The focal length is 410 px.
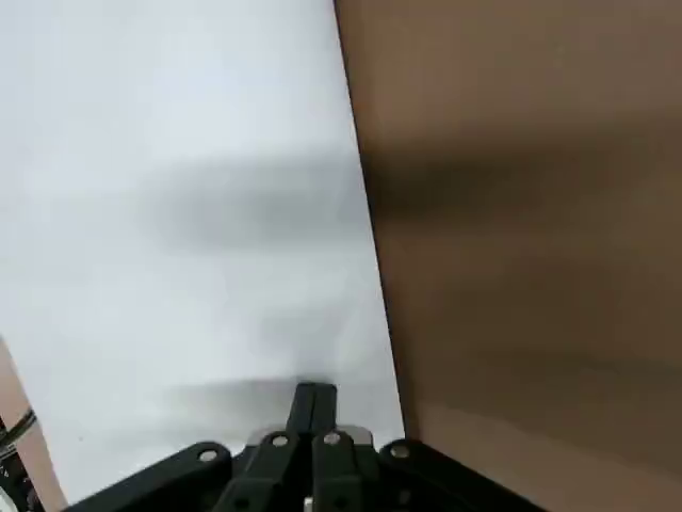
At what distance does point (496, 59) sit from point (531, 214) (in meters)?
0.047

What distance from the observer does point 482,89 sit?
125 millimetres

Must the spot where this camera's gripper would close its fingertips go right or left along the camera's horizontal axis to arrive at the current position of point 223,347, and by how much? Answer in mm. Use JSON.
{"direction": "left", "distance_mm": 38}

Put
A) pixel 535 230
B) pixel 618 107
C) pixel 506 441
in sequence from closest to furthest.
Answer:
pixel 618 107
pixel 535 230
pixel 506 441

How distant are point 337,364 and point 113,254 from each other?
9.4 centimetres

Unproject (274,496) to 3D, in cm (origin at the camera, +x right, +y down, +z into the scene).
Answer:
(-1.4, 4.9, 8.4)

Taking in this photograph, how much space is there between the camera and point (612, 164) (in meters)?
0.111

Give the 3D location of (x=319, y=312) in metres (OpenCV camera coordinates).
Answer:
(-0.009, 0.020, 0.155)

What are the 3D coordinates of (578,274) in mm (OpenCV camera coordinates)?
(71, 5, 124)

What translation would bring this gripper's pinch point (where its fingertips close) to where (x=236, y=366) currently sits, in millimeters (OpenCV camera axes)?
(-33, -12, 7)

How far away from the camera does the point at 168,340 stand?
161 mm

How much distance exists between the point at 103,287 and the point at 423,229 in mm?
122

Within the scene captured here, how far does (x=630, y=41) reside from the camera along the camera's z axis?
10.3cm

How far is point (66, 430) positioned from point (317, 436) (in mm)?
132

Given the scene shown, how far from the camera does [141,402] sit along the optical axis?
17.0 cm

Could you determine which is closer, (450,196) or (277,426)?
(450,196)

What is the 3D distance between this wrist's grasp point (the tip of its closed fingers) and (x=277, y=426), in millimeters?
26

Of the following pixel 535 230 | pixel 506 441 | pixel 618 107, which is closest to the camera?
pixel 618 107

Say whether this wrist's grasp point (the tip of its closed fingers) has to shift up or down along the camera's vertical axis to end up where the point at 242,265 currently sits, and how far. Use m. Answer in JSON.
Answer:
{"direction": "up", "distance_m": 0.052}

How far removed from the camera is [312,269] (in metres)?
0.150

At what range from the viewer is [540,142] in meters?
0.121

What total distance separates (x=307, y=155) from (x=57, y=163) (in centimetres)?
8.9

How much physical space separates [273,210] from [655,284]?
0.385ft

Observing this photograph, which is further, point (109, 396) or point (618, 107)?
point (109, 396)

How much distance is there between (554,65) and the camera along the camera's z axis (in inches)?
4.45

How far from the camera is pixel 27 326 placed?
16.4 cm
